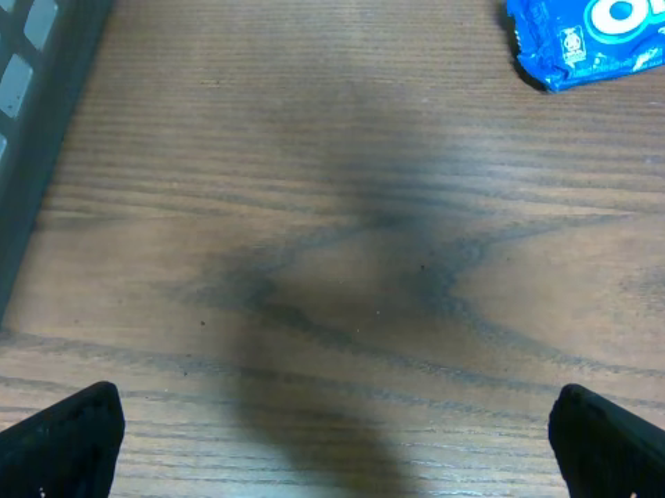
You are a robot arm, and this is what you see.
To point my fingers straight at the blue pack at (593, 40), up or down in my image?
Up.
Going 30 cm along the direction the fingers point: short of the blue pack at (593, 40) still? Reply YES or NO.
NO.
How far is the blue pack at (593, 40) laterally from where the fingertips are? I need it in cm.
12.8 cm to the right.
